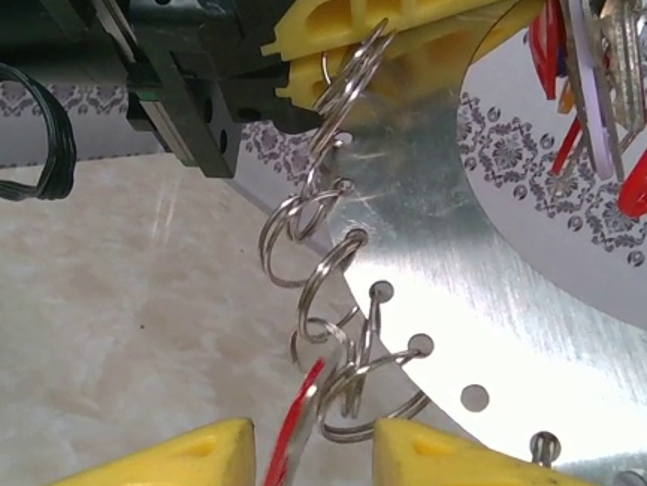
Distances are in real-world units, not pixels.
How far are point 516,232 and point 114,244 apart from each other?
1.335ft

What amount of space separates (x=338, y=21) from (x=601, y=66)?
6.4 cm

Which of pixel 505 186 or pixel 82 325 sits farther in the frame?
pixel 505 186

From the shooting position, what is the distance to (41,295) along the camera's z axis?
0.498 metres

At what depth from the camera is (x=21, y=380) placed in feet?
1.379

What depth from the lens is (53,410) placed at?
407 mm

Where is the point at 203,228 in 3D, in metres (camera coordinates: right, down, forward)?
(-0.139, -0.018, 0.679)

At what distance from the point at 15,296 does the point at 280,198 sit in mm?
375

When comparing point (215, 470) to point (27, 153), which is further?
point (27, 153)

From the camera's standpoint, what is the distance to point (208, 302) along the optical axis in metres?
0.564

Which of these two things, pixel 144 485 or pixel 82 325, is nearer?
pixel 144 485

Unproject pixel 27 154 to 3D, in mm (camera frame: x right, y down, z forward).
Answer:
(-365, -109, 711)

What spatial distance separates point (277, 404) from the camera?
483mm

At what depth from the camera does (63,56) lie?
0.126 m

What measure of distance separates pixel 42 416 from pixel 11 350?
0.068m

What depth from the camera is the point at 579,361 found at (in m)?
0.108

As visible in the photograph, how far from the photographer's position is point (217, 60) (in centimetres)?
11.5

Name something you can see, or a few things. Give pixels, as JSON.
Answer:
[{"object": "keyring", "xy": [552, 293]}, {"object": "red-tagged key", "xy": [290, 449]}]
